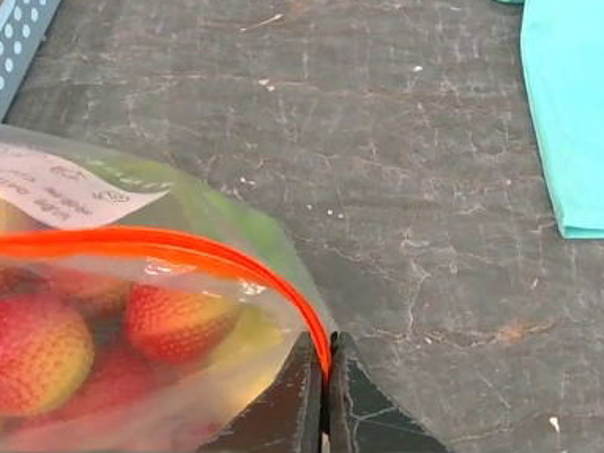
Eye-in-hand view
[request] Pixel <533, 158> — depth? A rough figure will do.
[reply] 41 centimeters
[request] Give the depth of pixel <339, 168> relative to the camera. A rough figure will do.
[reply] 41 centimeters
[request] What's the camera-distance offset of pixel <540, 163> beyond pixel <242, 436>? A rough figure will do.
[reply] 33 centimeters
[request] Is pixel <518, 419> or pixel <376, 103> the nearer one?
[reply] pixel <518, 419>
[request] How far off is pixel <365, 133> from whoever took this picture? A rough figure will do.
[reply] 42 centimeters
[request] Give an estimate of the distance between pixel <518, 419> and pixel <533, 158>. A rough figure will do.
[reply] 18 centimeters
